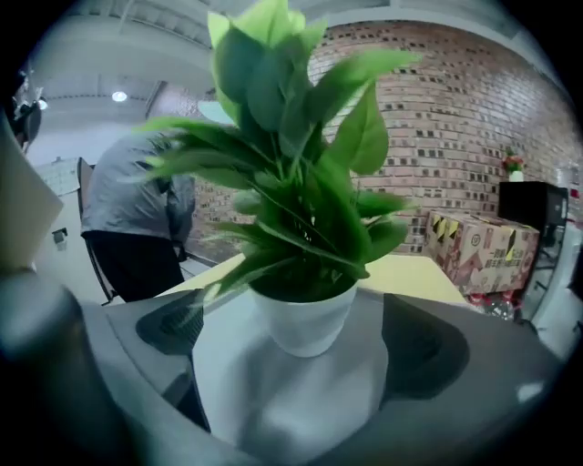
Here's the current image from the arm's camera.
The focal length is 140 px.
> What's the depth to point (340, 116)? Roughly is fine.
Around 74 cm.
